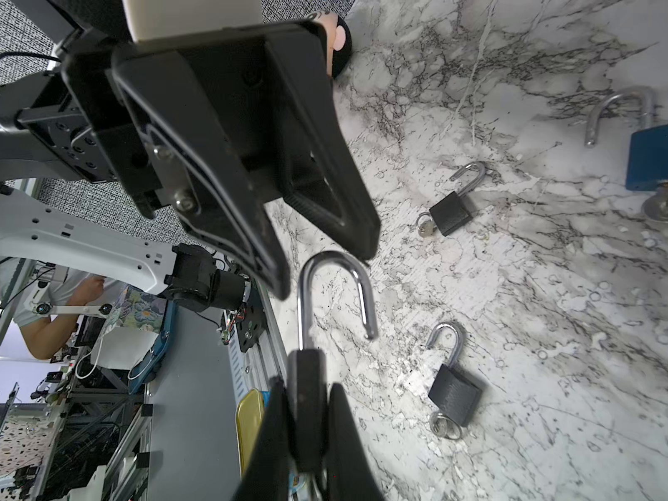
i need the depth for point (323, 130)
approx. 88 mm
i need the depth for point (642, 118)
approx. 199 mm
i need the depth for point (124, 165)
approx. 103 mm
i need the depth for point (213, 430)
approx. 464 mm
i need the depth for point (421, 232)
approx. 287 mm
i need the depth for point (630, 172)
approx. 187 mm
